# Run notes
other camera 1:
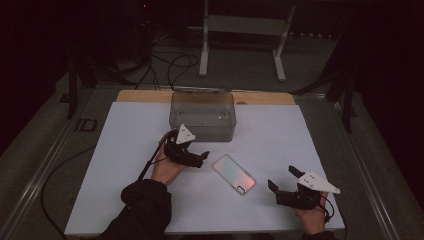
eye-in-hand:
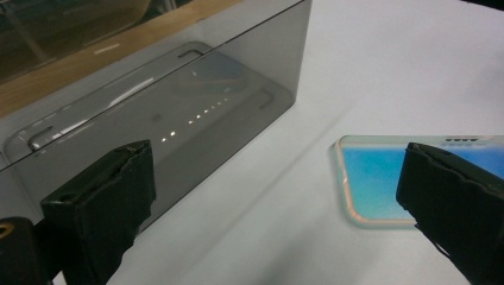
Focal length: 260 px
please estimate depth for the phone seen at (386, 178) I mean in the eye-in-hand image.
7.7 in
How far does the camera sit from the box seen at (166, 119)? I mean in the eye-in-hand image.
5.3 in
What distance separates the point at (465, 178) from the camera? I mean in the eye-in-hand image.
2.6 in
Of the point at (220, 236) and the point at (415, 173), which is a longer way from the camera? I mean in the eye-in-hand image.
The point at (220, 236)
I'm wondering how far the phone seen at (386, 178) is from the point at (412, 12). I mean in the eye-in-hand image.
11.2 in
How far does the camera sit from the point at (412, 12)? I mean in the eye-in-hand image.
13.8 in
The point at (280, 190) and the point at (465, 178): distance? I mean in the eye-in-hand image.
5.2 in
